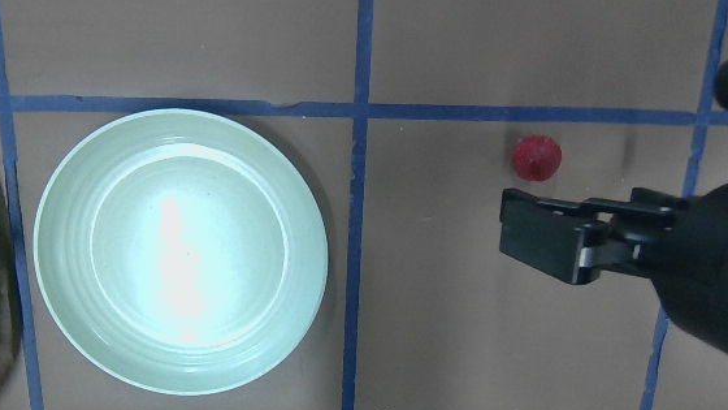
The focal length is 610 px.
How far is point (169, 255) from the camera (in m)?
0.43
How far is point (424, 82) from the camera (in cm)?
40.5
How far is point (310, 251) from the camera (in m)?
0.42
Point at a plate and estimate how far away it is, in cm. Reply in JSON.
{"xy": [181, 367], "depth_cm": 44.1}
